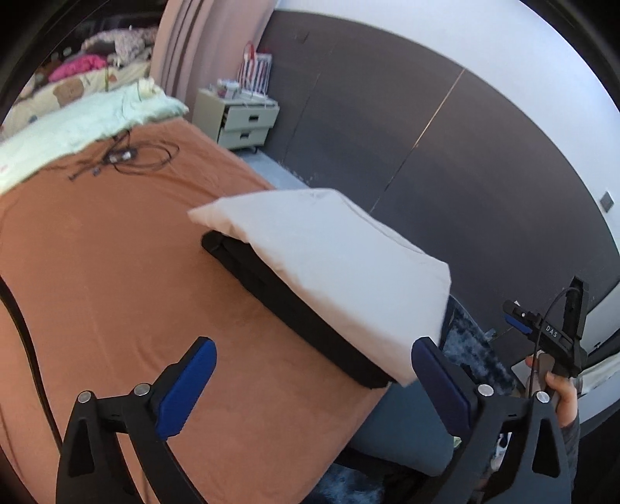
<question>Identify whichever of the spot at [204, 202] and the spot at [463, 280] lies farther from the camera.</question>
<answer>the spot at [463, 280]</answer>
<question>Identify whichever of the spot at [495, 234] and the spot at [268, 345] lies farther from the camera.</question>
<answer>the spot at [495, 234]</answer>
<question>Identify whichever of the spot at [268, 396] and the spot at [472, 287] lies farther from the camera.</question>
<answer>the spot at [472, 287]</answer>
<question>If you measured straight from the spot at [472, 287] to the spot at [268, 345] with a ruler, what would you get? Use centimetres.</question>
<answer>127.5 cm</answer>
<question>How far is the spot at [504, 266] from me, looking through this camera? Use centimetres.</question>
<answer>96.8 cm</answer>
